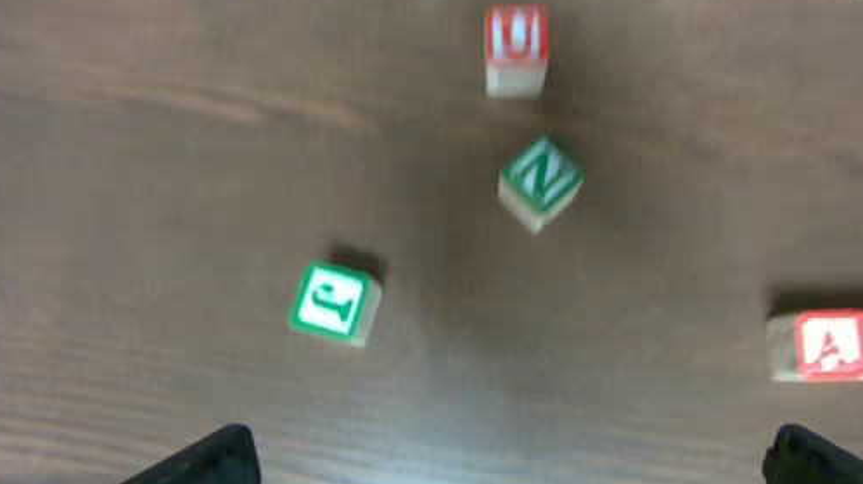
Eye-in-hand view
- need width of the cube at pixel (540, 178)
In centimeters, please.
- 3.6cm.
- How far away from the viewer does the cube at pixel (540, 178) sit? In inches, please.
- 10.4in.
